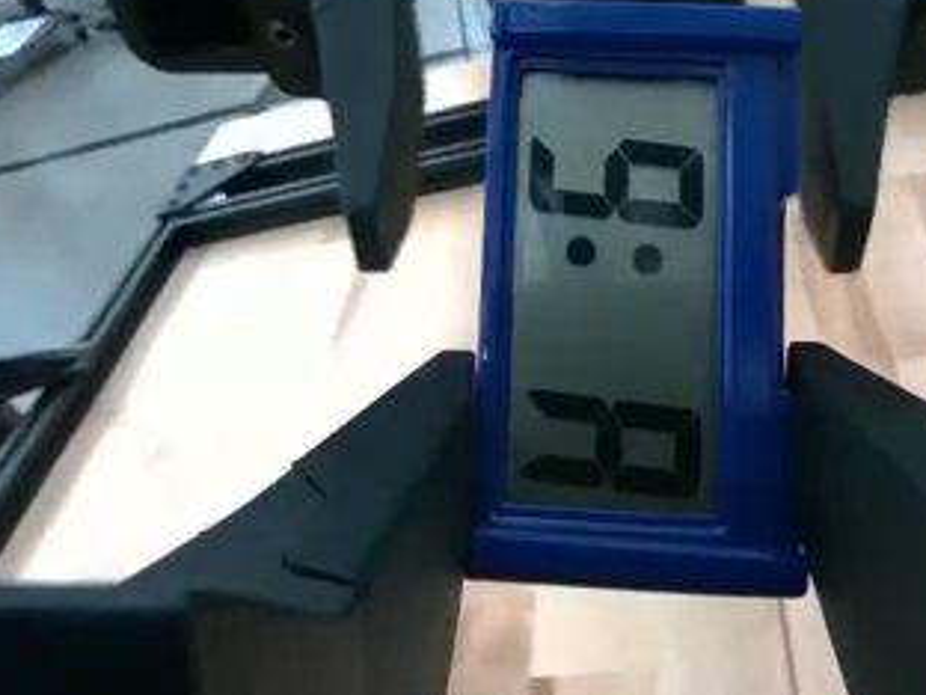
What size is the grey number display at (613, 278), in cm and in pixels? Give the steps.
Real span ~ 4.4 cm
Endpoints: (605, 505), (621, 74)
Span in pixels = sqrt((621 - 605)**2 + (505 - 74)**2) = 431 px
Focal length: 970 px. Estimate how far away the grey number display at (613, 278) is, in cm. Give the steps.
Distance = focal length * real span / span in pixels = 970 * 4.4 / 431 = 9.9 cm
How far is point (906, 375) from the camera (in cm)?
37.6
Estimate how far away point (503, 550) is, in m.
0.091
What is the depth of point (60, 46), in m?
4.222
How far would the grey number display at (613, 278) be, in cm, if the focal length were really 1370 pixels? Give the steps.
Distance = focal length * real span / span in pixels = 1370 * 4.4 / 431 = 14.0 cm
